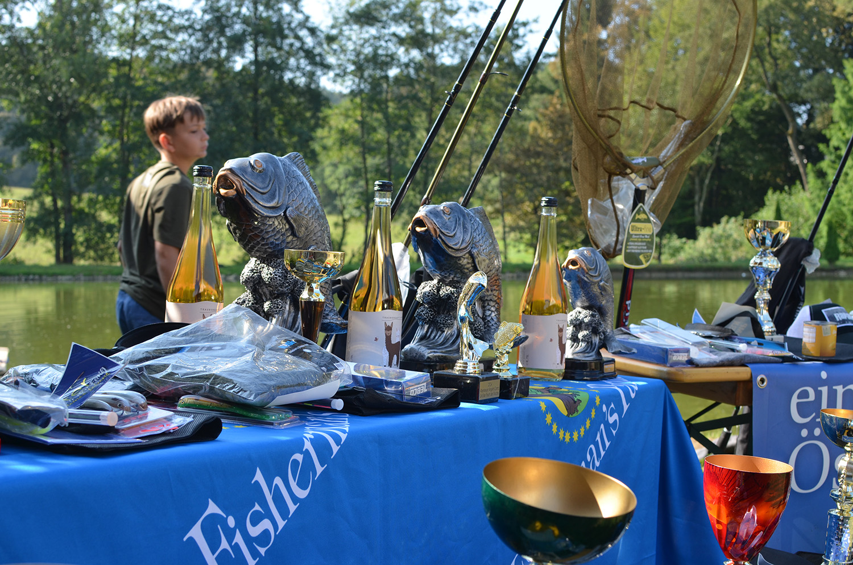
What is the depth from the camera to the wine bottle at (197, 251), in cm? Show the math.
Edge pixels: (200, 165), (193, 322)
Actual size parallel to the image plane ≈ 31.4 cm
Size in pixels = √((200 - 193)² + (322 - 165)²) = 157 px
Focal length ≈ 680 px
Depth = focal length × actual size / size in pixels = 680 × 31.4 / 157 = 136.0 cm
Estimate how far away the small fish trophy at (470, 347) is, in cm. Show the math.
Edge pixels: (472, 274), (489, 403)
Actual size parallel to the image plane ≈ 25.8 cm
Size in pixels = √((489 - 472)² + (403 - 274)²) = 130 px
Depth = focal length × actual size / size in pixels = 680 × 25.8 / 130 = 135.0 cm
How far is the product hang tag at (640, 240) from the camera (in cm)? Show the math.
Edge pixels: (642, 204), (629, 268)
Actual size parallel to the image plane ≈ 22.8 cm
Size in pixels = √((642 - 629)² + (268 - 204)²) = 65 px
Depth = focal length × actual size / size in pixels = 680 × 22.8 / 65 = 238.5 cm
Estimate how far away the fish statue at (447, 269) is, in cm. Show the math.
Edge pixels: (456, 202), (445, 362)
Actual size parallel to the image plane ≈ 36.6 cm
Size in pixels = √((456 - 445)² + (362 - 202)²) = 160 px
Depth = focal length × actual size / size in pixels = 680 × 36.6 / 160 = 155.6 cm
